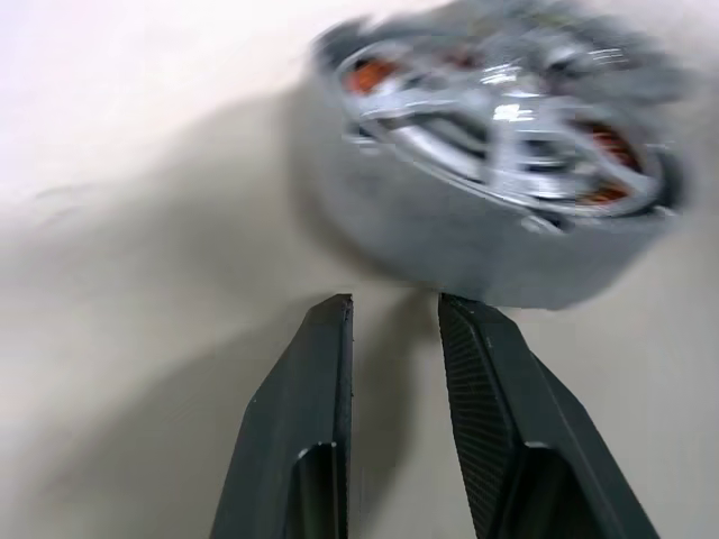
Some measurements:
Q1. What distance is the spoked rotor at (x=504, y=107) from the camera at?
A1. 10.0 centimetres

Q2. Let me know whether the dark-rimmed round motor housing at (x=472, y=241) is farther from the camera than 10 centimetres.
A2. nope

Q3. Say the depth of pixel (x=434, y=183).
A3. 8.0 centimetres

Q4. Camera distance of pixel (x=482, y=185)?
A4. 8.1 centimetres

